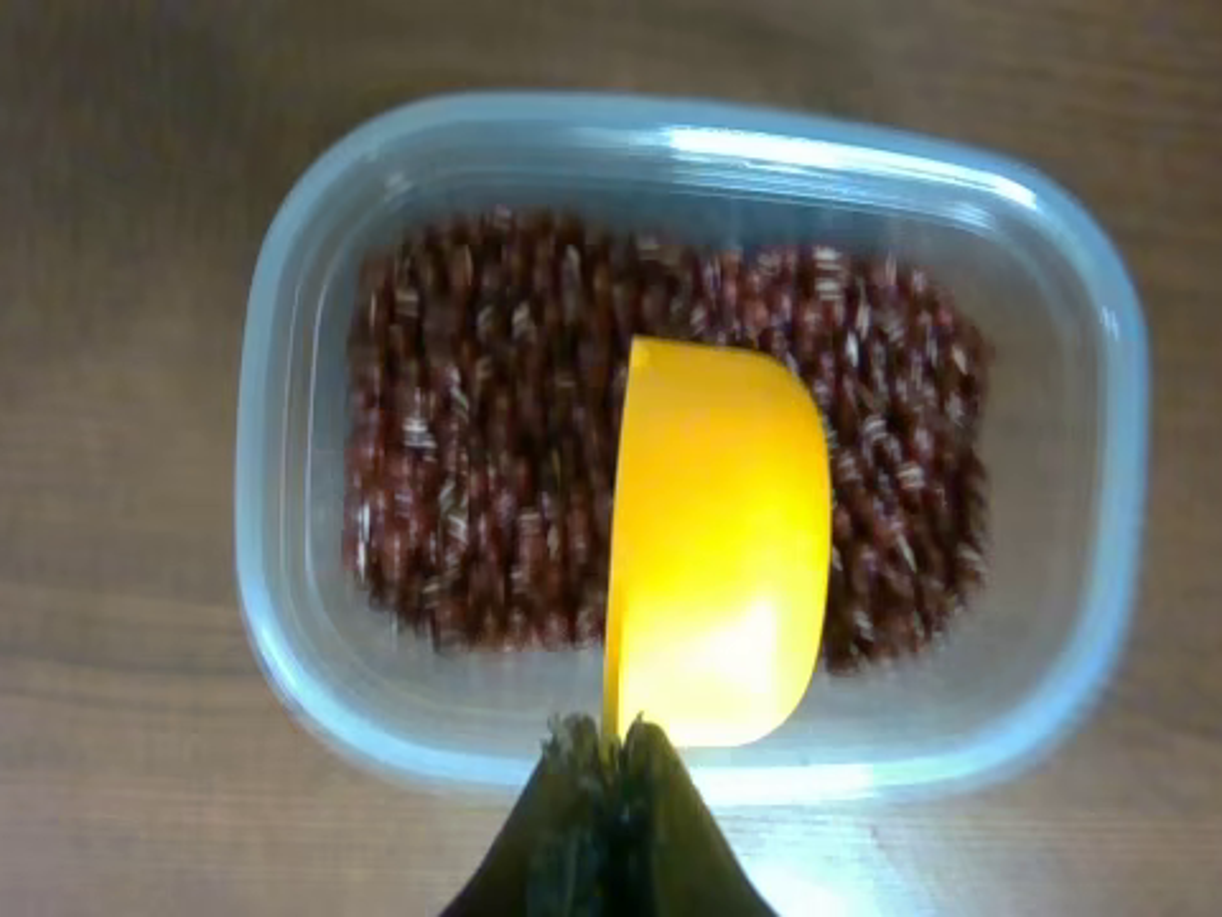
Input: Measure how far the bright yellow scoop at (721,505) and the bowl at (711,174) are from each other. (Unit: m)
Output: ~0.071 meters
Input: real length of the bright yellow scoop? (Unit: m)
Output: It measures roughly 0.057 meters.
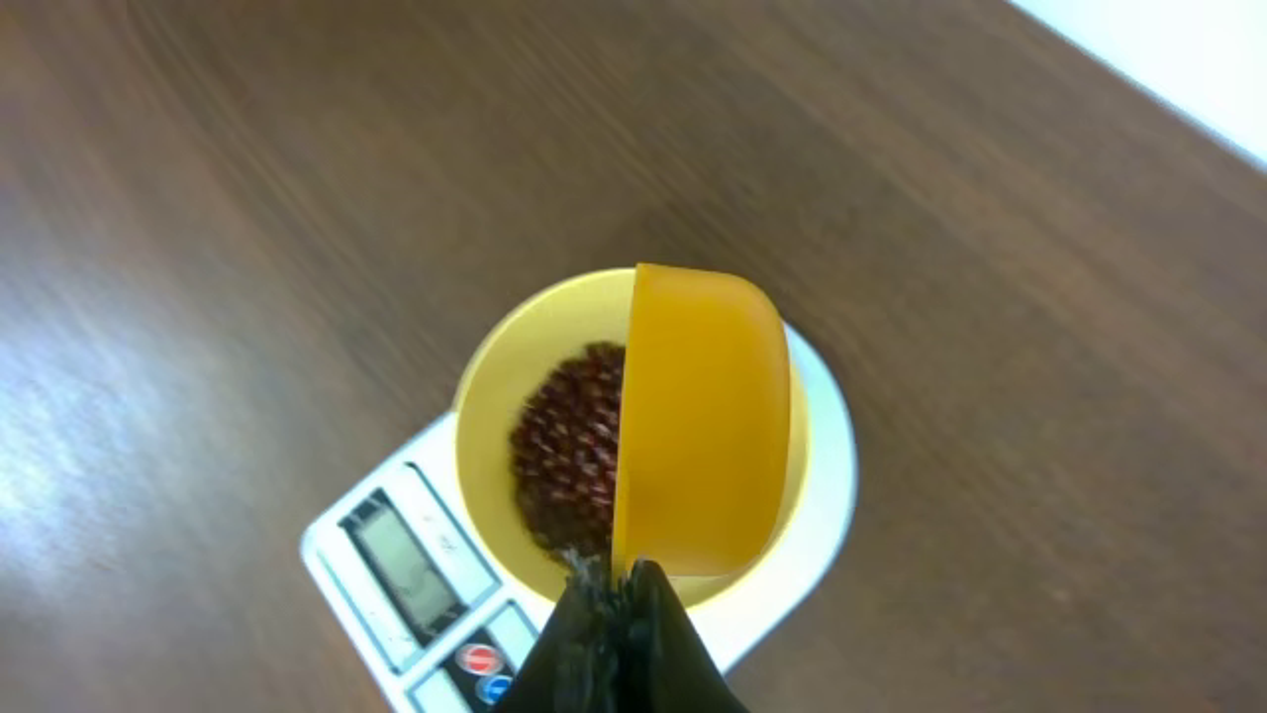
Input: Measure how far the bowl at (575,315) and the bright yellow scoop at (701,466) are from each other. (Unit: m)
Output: ~0.146 meters
